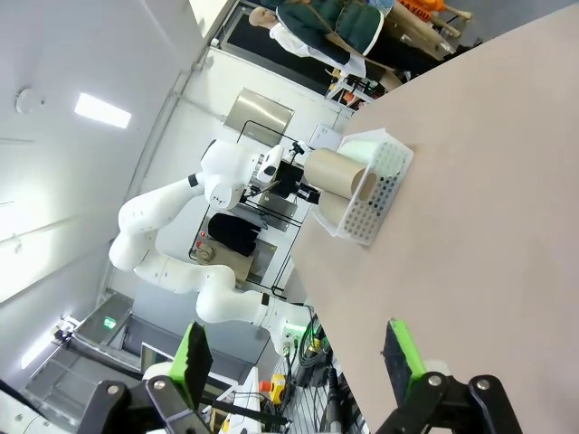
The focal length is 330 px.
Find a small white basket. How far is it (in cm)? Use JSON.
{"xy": [391, 158], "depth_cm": 55.3}
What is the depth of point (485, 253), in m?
0.306
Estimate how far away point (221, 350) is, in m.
4.397
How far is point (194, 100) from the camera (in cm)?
393.5
